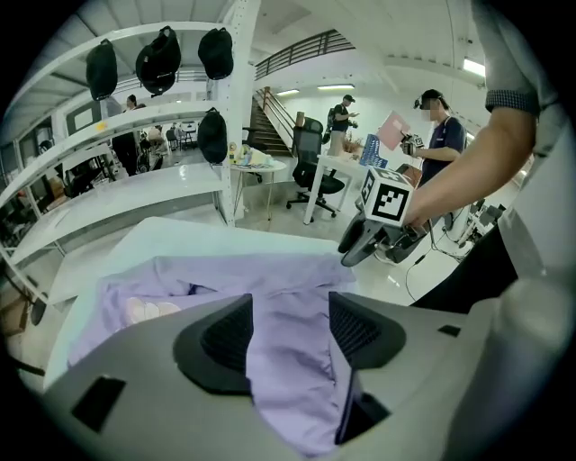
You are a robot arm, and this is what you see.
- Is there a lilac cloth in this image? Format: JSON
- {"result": true}
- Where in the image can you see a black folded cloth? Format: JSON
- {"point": null}
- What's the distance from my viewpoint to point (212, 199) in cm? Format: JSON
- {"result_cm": 130.4}
